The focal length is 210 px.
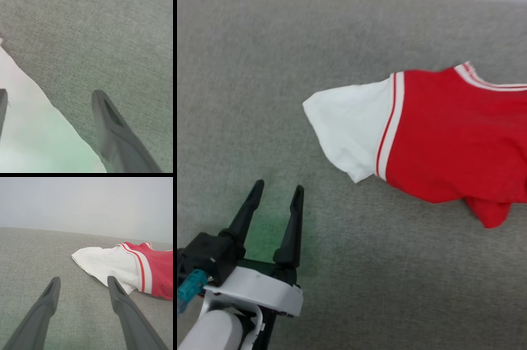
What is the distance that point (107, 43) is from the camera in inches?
7.15

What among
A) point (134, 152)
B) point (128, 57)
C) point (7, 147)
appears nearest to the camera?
point (134, 152)

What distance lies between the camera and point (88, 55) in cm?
17.5

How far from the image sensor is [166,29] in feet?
0.662

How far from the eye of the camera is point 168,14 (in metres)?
0.204

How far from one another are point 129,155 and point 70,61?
0.103m

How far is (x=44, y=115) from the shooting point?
0.160m

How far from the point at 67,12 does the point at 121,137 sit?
121mm

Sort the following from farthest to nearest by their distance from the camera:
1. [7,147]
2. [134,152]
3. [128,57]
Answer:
1. [128,57]
2. [7,147]
3. [134,152]

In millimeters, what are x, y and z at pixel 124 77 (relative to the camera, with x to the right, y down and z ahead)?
(30, -7, 183)

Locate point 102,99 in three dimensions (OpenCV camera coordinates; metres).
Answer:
(0.007, 0.006, 0.105)

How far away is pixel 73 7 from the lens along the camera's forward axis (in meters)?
0.176

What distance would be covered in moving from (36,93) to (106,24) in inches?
3.23

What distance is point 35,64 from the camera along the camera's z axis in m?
0.161

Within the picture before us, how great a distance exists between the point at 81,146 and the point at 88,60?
0.213ft

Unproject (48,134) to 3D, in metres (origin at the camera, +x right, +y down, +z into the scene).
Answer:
(-0.028, 0.035, 0.159)

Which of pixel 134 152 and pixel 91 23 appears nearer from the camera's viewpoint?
pixel 134 152

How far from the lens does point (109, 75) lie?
0.179 metres

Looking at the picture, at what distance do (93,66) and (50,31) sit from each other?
0.044 meters

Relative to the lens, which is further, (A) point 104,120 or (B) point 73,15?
(B) point 73,15

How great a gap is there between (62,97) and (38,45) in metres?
0.043

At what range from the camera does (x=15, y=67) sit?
0.155 metres

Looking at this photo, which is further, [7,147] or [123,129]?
[7,147]
